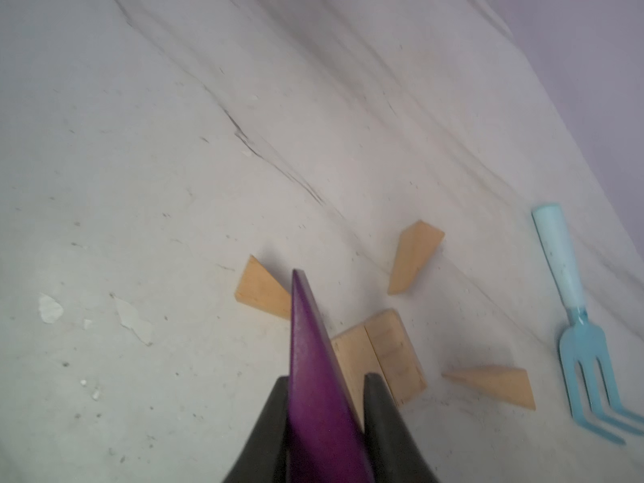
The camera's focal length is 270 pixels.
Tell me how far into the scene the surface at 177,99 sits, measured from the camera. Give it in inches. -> Its depth is about 9.5 inches.
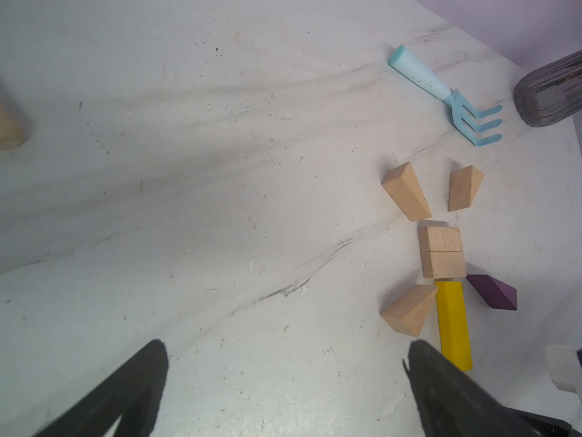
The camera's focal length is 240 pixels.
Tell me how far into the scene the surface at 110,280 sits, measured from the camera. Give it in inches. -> Its depth is about 7.0 inches.
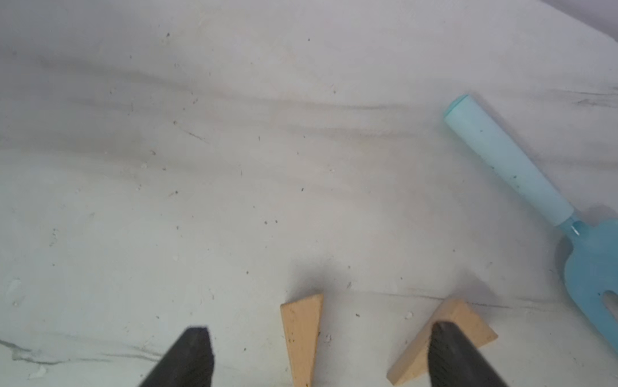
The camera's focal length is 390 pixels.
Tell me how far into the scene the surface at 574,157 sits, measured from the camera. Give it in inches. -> Its depth is about 11.3 inches.
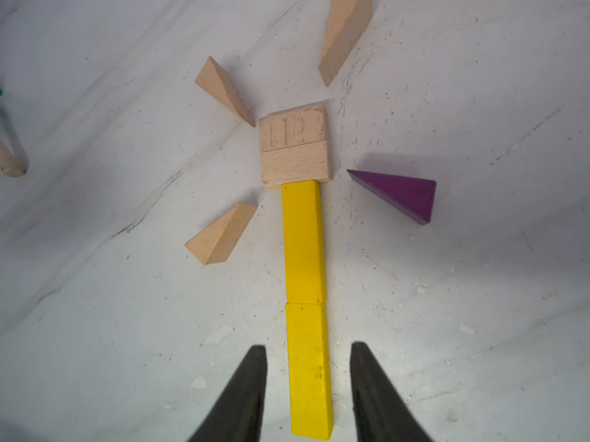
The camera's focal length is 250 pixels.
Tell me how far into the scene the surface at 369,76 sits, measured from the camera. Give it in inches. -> Its depth is about 8.2 inches.
